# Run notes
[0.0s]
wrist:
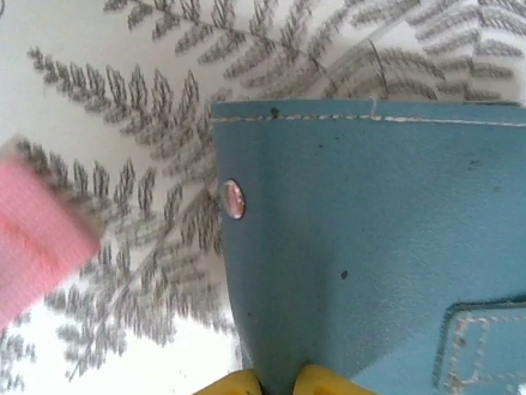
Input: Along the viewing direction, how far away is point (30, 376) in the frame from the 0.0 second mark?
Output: ~10.5 centimetres.
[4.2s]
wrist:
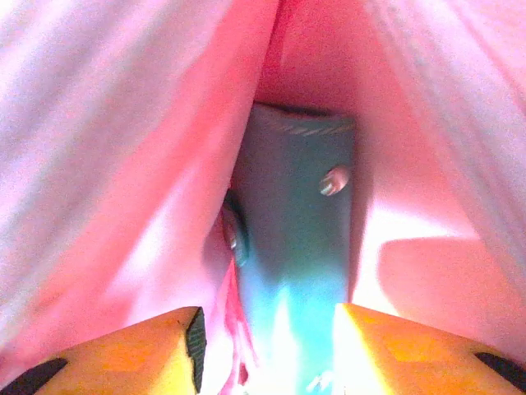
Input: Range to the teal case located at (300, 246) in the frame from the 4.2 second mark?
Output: ~9.4 centimetres.
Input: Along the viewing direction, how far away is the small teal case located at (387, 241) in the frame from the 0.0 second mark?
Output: ~9.2 centimetres.
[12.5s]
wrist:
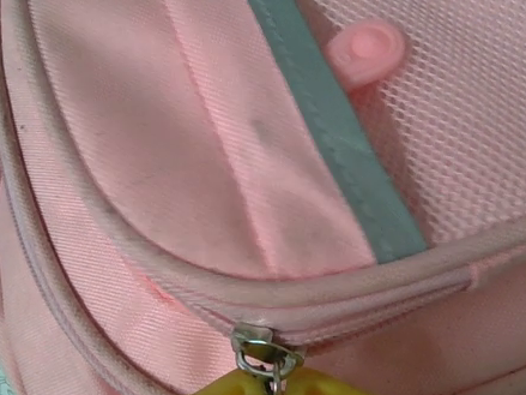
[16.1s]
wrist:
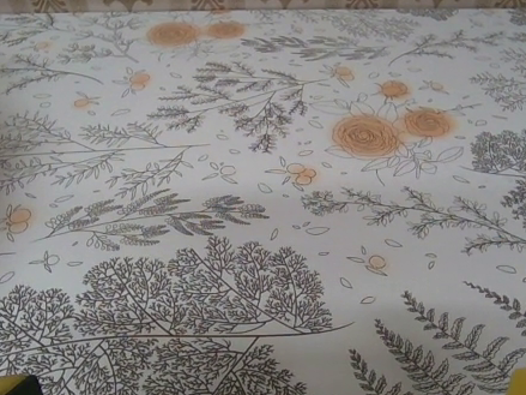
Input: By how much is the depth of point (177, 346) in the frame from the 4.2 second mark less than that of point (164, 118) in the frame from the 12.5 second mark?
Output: 2.7 centimetres.
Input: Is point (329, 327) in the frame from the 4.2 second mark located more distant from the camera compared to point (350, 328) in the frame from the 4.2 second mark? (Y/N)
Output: Y.
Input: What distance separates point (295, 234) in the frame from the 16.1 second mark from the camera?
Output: ~22.4 centimetres.
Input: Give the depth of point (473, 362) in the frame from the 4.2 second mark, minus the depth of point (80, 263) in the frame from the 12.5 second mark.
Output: -5.2 centimetres.
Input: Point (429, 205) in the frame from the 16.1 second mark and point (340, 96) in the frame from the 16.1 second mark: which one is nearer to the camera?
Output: Point (429, 205) in the frame from the 16.1 second mark.
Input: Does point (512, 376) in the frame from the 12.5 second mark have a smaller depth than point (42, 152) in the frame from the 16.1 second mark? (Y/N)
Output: Y.
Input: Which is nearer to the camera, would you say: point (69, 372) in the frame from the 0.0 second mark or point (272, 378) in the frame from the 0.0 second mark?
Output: Point (272, 378) in the frame from the 0.0 second mark.
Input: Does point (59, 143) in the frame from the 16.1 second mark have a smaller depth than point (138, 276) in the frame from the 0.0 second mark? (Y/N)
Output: N.
